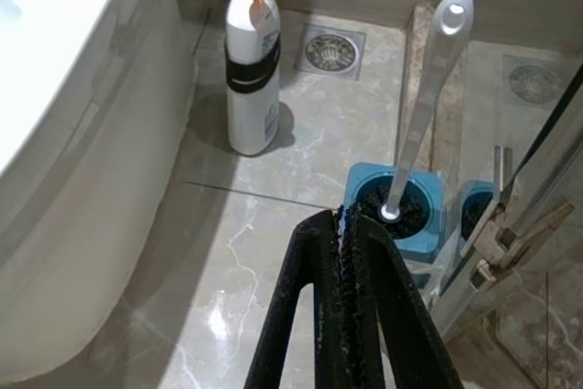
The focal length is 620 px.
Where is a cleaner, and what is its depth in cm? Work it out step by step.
Position in the image: (255, 46)
Endpoints: (226, 61), (278, 61)
Size in pixels = 278 - 226 = 52 px
Actual size: about 6.1 cm
Distance = focal length * actual size / size in pixels = 620 * 6.1 / 52 = 72.7 cm
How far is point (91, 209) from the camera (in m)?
0.650
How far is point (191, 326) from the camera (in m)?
0.742
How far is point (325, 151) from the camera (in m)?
0.864
